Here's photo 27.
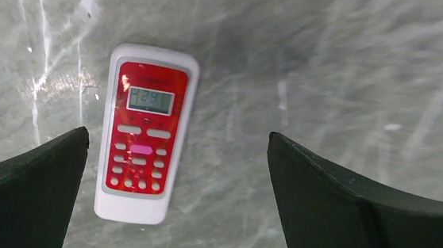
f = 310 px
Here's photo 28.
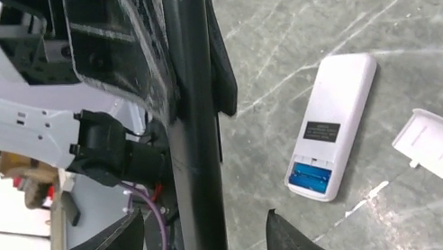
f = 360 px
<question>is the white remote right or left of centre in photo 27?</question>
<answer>left</answer>
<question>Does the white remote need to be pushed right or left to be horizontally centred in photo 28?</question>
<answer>left</answer>
